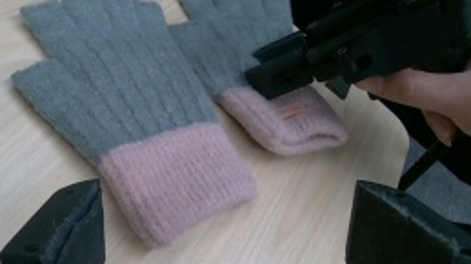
[request] Answer with the object that is smaller in real life, the pink cuff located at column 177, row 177 or the glove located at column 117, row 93. Answer in JSON.
[reply] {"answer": "pink cuff"}
[request] To head to the pink cuff, should the glove move down or up in the image? Answer in JSON.
[reply] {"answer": "down"}
[request] what sideways direction should the glove move in to be centred in the image horizontally? Answer in JSON.
[reply] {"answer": "right"}
